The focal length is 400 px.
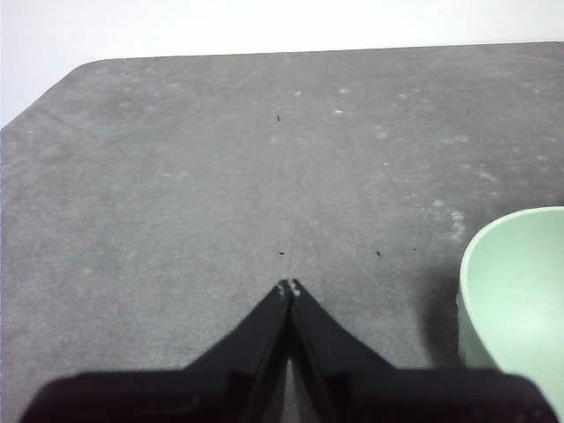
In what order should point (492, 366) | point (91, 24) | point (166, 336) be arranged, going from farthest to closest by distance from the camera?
point (91, 24), point (166, 336), point (492, 366)

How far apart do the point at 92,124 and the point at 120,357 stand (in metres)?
0.363

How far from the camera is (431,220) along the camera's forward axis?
0.334m

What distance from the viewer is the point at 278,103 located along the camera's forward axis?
546 millimetres

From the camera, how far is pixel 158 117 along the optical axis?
0.521 m

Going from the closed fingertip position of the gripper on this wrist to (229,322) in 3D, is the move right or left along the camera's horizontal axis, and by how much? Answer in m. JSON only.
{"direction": "left", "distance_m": 0.038}

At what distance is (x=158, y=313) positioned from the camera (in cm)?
26.6

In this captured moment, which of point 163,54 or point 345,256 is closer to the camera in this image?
point 345,256

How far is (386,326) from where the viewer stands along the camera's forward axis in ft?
0.827

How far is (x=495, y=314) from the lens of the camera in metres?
0.221

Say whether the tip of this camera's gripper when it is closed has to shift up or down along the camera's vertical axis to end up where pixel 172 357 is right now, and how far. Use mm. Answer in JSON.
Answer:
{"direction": "down", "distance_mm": 60}

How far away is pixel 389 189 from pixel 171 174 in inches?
8.50

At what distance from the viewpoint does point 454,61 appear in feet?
2.160

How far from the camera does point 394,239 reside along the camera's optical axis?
1.040 ft

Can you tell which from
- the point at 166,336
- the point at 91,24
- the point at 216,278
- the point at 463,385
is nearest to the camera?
the point at 463,385

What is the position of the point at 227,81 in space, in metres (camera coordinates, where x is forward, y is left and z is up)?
(0.622, 0.095, 0.203)

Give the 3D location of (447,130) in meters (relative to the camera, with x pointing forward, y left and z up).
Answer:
(0.463, -0.182, 0.094)

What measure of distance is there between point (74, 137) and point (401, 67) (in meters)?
0.487

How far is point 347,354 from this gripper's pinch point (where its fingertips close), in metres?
0.051

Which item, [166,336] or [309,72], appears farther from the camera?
[309,72]

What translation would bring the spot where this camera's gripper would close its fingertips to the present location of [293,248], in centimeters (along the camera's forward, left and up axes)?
(17.9, -0.3, -0.1)

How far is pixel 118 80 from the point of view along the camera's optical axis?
0.642m

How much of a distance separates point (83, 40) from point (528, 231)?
2.517ft

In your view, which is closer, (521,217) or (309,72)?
(521,217)

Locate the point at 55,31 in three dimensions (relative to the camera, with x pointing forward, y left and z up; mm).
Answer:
(703, 408, 318)

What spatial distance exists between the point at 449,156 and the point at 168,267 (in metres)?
0.299

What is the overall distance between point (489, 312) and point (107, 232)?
287mm
